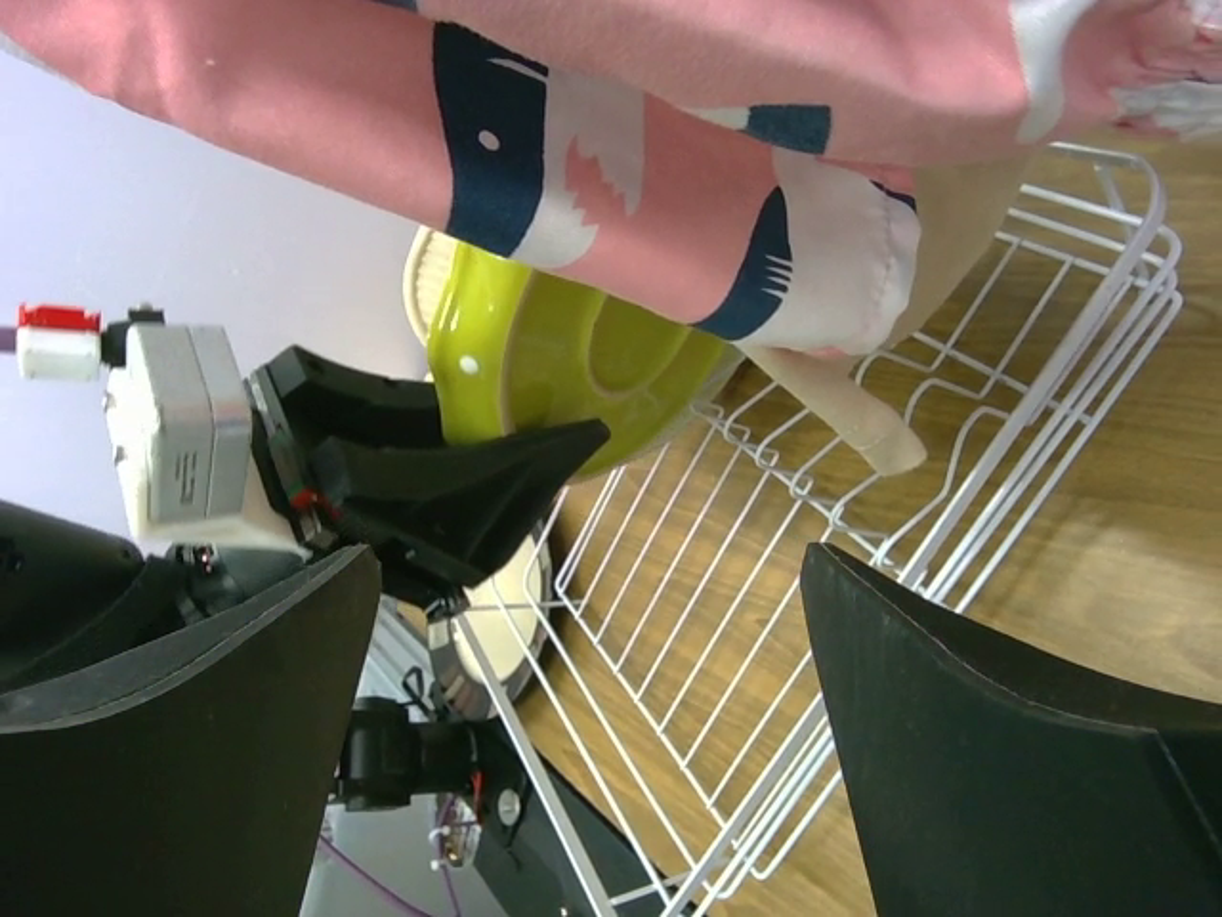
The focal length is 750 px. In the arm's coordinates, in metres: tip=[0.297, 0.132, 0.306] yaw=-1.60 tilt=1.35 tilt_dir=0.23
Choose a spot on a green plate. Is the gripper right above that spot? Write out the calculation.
Green plate: pixel (531, 352)
Going straight down, the gripper lands at: (1112, 654)
Offset right in the image ~ -0.095 m
Offset up in the image ~ 0.104 m
Image right, in the arm's axes = (cos(yaw), sin(yaw)) = (cos(-1.60), sin(-1.60)) = (-0.029, -1.000)
Image up, in the arm's axes = (-sin(yaw), cos(yaw)) = (1.000, -0.029)
Move = offset right * image right + offset up * image up = -0.095 * (-0.029, -1.000) + 0.104 * (1.000, -0.029) = (0.107, 0.092) m
Target = tip + move = (0.297, 0.132) + (0.107, 0.092) = (0.404, 0.224) m
Length of the move = sqrt(0.107**2 + 0.092**2) = 0.141 m
Lined up (within 0.02 m)? 0.141 >= 0.02, so no
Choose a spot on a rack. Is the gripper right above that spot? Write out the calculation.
Rack: pixel (676, 688)
Going straight down, the gripper lands at: (1112, 654)
Offset right in the image ~ -0.270 m
Offset up in the image ~ 0.001 m
Image right, in the arm's axes = (cos(yaw), sin(yaw)) = (cos(-1.60), sin(-1.60)) = (-0.029, -1.000)
Image up, in the arm's axes = (-sin(yaw), cos(yaw)) = (1.000, -0.029)
Move = offset right * image right + offset up * image up = -0.270 * (-0.029, -1.000) + 0.001 * (1.000, -0.029) = (0.009, 0.270) m
Target = tip + move = (0.297, 0.132) + (0.009, 0.270) = (0.306, 0.402) m
Length of the move = sqrt(0.009**2 + 0.270**2) = 0.270 m
Lined up (within 0.02 m)? 0.270 >= 0.02, so no
